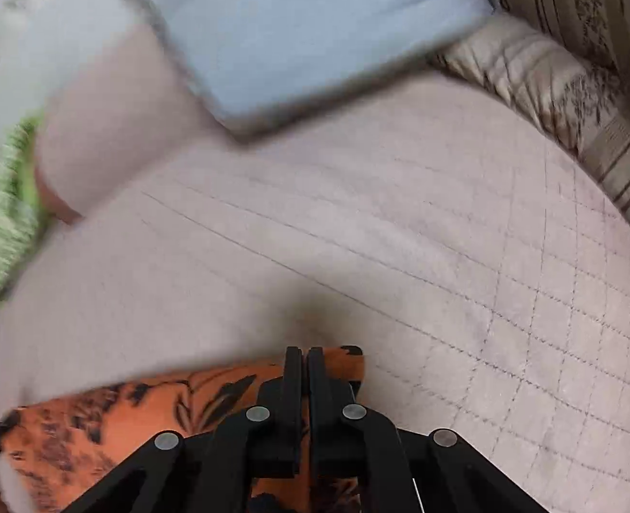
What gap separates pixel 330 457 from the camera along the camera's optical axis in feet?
0.21

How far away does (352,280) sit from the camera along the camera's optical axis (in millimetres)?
216

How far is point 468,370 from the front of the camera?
161 millimetres

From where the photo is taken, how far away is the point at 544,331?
0.15 meters

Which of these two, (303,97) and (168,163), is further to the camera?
(168,163)

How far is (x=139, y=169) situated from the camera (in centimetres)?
42.8

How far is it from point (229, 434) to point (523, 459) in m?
0.18

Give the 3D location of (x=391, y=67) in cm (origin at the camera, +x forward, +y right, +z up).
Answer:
(25.7, 8.2, 19.8)

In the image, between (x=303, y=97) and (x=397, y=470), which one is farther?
(x=303, y=97)

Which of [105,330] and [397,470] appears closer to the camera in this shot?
[397,470]

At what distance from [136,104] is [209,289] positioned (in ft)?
1.10

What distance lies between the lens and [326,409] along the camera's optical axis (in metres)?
0.08

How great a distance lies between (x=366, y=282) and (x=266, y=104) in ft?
0.62

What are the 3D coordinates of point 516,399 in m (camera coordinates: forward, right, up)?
(0.141, 0.131, -0.088)

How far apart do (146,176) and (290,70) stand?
30.2 centimetres

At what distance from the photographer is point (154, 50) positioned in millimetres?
316

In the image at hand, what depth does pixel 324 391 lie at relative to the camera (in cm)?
8.9

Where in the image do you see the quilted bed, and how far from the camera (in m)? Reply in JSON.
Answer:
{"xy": [439, 246], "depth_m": 0.205}
